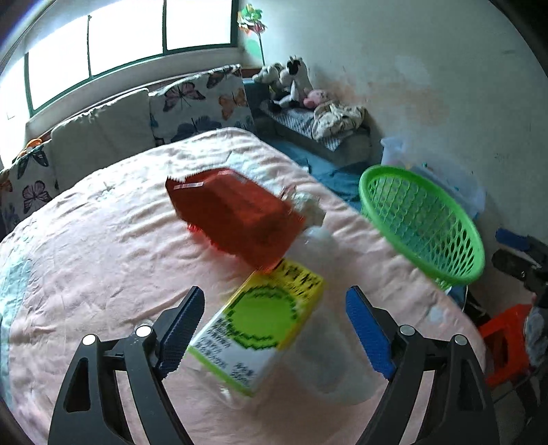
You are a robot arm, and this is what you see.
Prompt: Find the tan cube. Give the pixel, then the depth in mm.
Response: I can't find the tan cube in this picture.

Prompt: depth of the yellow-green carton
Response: About 125 mm.

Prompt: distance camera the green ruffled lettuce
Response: I don't see the green ruffled lettuce anywhere in the frame.

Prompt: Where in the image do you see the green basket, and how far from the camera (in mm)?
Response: <423, 223>, 389 mm

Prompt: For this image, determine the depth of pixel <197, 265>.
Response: About 202 mm.

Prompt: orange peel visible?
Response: No.

